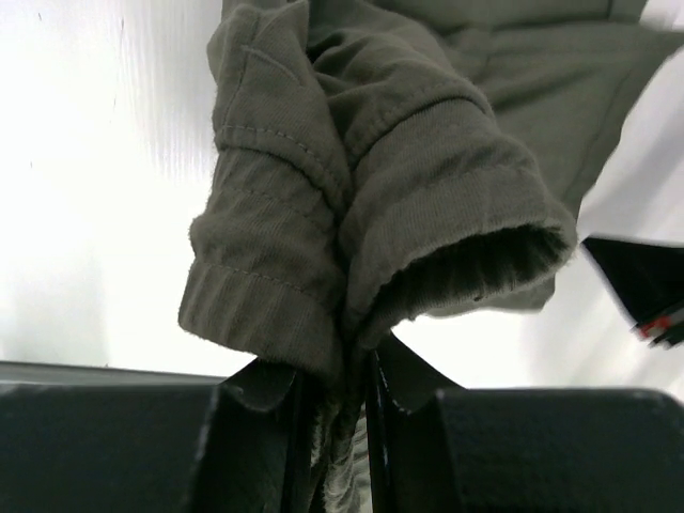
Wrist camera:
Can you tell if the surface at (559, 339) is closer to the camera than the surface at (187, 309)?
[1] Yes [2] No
2
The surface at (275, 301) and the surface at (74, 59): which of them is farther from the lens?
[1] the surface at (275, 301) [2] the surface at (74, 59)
2
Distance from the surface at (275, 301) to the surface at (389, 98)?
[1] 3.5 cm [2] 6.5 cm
2
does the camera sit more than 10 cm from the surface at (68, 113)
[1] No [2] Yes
2
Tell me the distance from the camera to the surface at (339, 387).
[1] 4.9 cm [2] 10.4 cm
2
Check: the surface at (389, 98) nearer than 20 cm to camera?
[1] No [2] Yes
2
